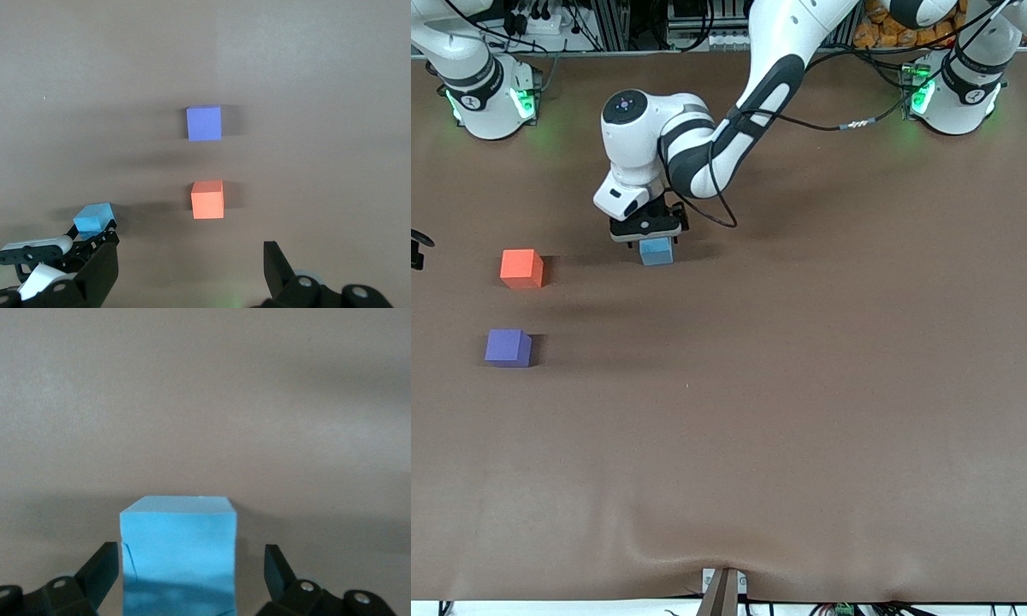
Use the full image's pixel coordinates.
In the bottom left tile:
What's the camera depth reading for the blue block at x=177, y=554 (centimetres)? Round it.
13cm
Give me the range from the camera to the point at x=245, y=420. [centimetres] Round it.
18cm
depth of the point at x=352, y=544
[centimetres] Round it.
18cm
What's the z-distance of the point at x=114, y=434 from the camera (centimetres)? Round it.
17cm
